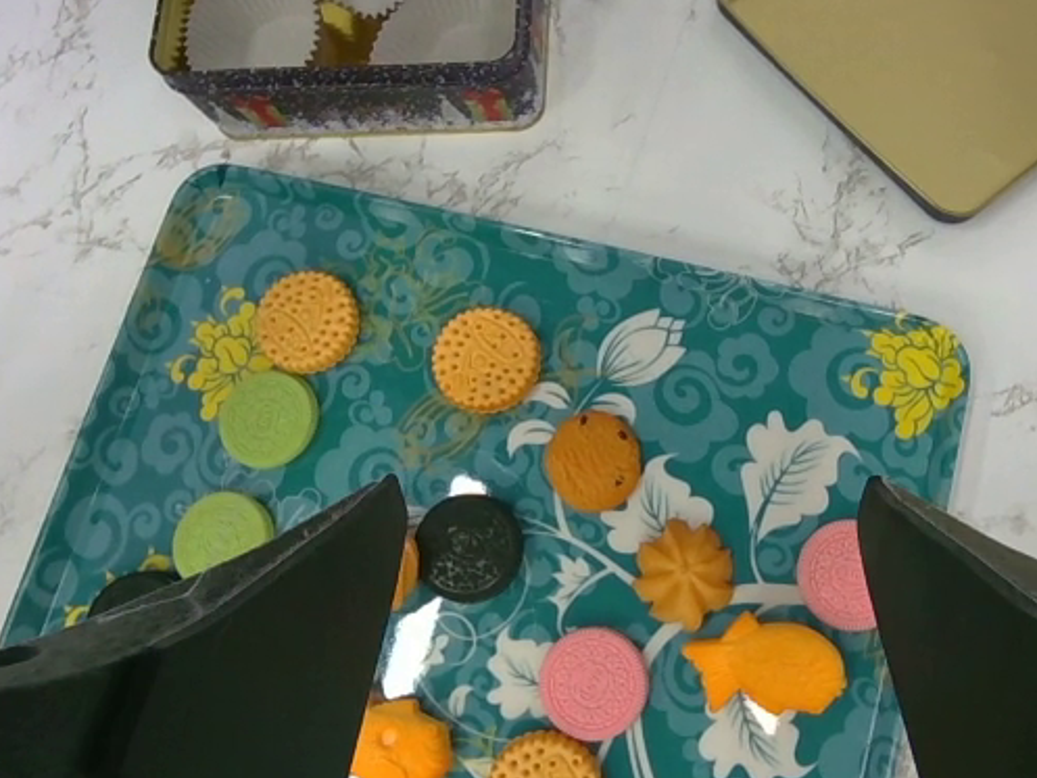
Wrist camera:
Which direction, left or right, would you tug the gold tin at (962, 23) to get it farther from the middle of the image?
Right
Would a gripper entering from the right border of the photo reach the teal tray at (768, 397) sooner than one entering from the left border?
Yes
